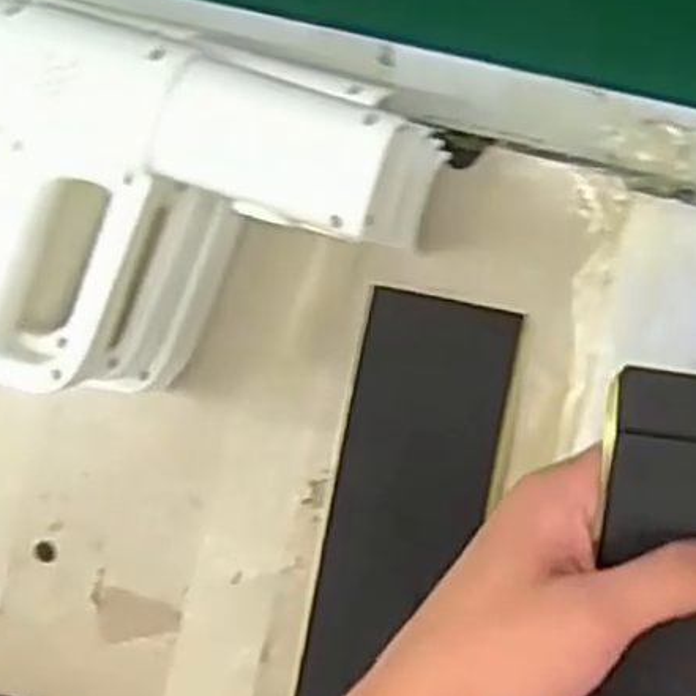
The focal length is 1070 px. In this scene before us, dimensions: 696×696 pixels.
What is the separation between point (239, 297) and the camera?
2.135 feet

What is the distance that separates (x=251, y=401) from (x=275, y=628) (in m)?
0.14

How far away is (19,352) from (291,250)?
0.16 meters

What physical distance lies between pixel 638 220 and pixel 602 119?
6.2cm

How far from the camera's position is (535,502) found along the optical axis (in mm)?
325

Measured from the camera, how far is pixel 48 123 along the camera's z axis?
0.54 metres

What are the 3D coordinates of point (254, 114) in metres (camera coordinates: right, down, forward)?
(-0.041, -0.107, 0.505)

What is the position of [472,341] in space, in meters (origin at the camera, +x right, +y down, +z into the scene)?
(0.074, -0.003, 0.620)

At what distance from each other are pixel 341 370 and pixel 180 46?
214mm

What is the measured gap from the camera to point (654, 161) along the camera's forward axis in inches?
23.02

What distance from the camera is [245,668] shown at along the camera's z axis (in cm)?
66.0

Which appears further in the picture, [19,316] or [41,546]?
[41,546]

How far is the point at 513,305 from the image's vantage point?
613 millimetres

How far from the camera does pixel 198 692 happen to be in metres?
0.67

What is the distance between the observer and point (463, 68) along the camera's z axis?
2.034 feet

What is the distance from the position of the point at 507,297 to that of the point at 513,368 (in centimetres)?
4.1

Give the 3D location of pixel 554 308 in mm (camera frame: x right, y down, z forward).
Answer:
(120, -23, 606)

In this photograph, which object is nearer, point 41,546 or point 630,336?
point 630,336

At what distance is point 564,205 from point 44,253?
10.91 inches

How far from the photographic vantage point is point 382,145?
49.8 cm
